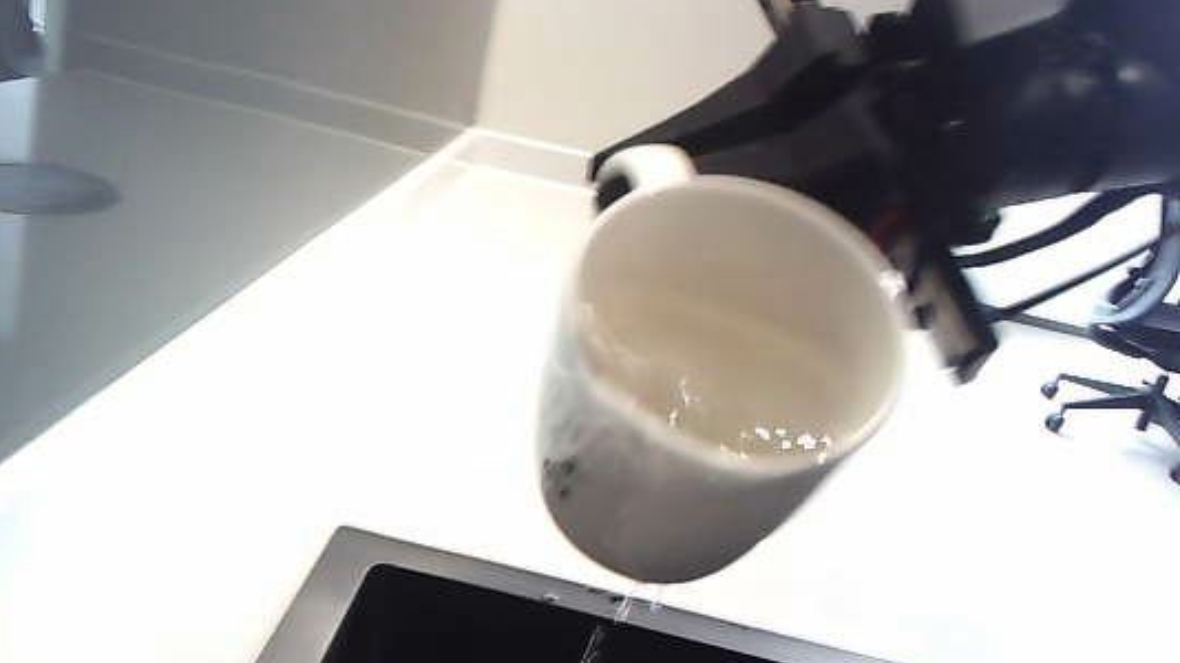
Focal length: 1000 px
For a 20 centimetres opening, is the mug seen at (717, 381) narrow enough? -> yep
